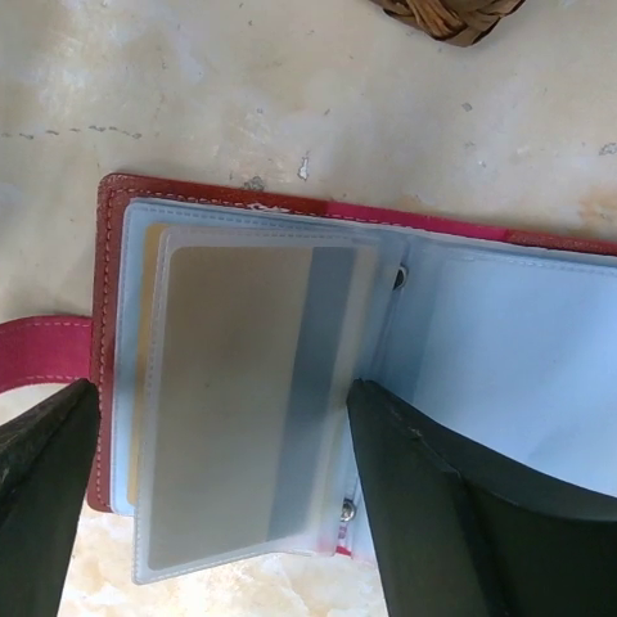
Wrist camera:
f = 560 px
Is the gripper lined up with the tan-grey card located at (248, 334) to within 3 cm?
yes

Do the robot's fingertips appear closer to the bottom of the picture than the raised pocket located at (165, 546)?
no

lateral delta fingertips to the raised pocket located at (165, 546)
0.016 m left

